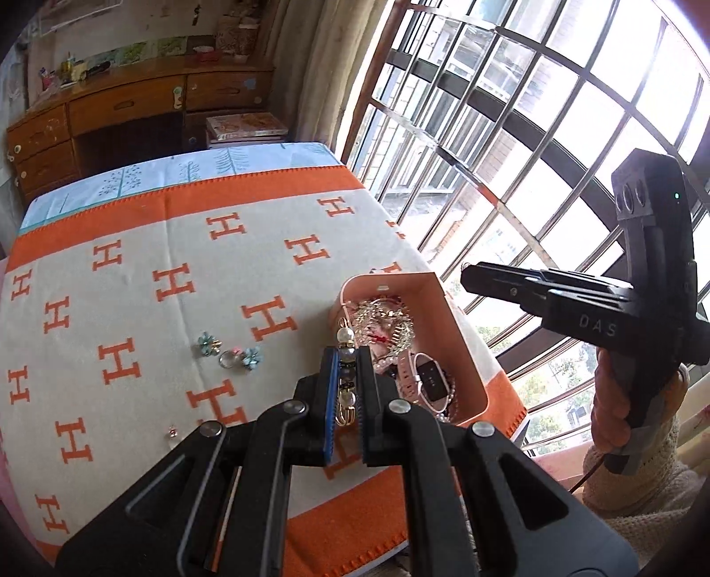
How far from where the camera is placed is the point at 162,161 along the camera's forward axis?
38.4 centimetres

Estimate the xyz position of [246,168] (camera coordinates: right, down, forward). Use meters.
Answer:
(-0.180, -0.193, 0.430)

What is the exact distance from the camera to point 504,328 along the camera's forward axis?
63.4 centimetres

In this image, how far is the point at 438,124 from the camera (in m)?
0.654

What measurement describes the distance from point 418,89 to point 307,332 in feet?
2.646

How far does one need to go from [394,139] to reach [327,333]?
0.835 metres

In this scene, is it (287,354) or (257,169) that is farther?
(257,169)

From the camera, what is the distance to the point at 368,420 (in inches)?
3.00

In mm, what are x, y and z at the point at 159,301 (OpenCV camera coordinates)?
(-207, 25, 246)

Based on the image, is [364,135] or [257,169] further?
[364,135]

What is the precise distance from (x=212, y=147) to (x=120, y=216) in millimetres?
522

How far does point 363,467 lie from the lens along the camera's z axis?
0.211 metres

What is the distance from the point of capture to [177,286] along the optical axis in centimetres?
26.5

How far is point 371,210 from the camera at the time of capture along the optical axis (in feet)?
1.482

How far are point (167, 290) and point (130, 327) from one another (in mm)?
63

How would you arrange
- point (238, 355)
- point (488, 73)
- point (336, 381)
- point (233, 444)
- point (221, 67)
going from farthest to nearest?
point (221, 67) → point (488, 73) → point (238, 355) → point (336, 381) → point (233, 444)

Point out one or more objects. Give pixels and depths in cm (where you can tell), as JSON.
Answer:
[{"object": "pink box", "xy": [462, 351], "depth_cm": 27.8}, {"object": "beaded gold pin", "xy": [345, 377]}, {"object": "pink watch", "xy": [428, 382]}, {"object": "small ring", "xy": [227, 358]}]

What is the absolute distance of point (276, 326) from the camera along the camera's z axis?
0.908ft
